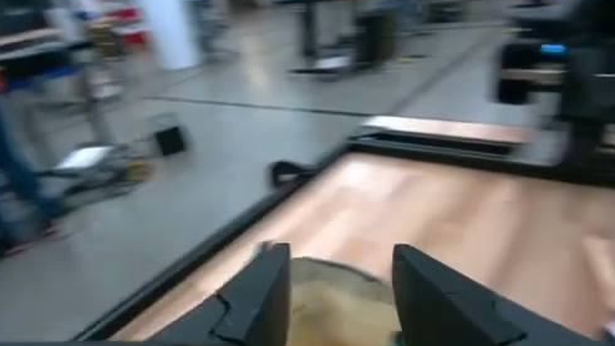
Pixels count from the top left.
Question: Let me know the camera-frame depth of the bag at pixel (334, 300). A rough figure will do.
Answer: Roughly 0.26 m.

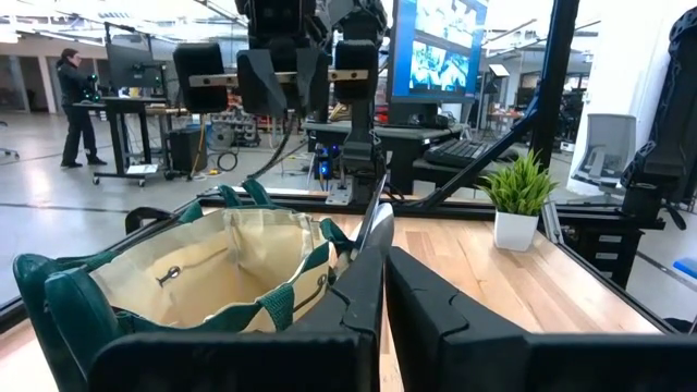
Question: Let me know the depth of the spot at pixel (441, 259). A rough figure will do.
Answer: Roughly 0.45 m.

